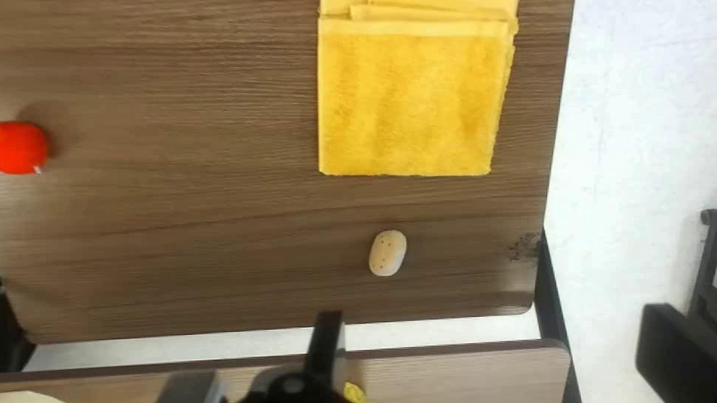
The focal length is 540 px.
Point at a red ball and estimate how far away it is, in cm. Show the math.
Pixel: (14, 139)
Opposite edges: (16, 122), (16, 174)
Span in pixels = 174 - 122 = 52 px
True span ≈ 5.0 cm
Distance = focal length · true span / span in pixels = 540 · 5.0 / 52 = 51.9 cm
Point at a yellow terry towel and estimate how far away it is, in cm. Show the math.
Pixel: (413, 58)
Opposite edges: (318, 87), (505, 87)
Span in pixels = 505 - 318 = 187 px
True span ≈ 18.6 cm
Distance = focal length · true span / span in pixels = 540 · 18.6 / 187 = 53.7 cm
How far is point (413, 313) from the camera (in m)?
0.694
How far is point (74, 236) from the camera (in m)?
0.613
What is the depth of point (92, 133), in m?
0.556
